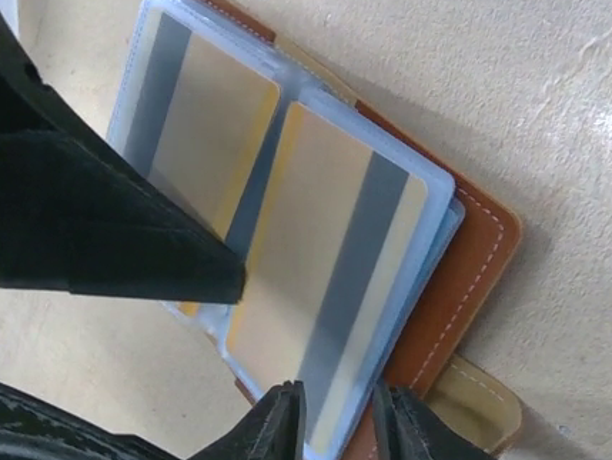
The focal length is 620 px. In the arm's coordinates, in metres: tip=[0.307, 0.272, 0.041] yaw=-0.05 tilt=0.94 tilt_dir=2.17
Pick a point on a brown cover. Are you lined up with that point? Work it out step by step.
Brown cover: pixel (482, 246)
Going straight down, the gripper lands at: (370, 361)
Error right in the picture: about 0.029 m
Error up in the picture: about 0.030 m
Picture right, in the arm's axes = (cos(yaw), sin(yaw)) = (cos(-0.05), sin(-0.05)) = (0.999, -0.050)
Picture up, in the arm's axes = (-sin(yaw), cos(yaw)) = (0.050, 0.999)
Move = error right * picture right + error up * picture up = 0.029 * (0.999, -0.050) + 0.030 * (0.050, 0.999) = (0.030, 0.029) m
New position = tip + move = (0.307, 0.272) + (0.030, 0.029) = (0.337, 0.301) m
Length of the move = sqrt(0.030^2 + 0.029^2) = 0.042 m
Lined up (within 0.02 m)? 0.042 >= 0.02, so no
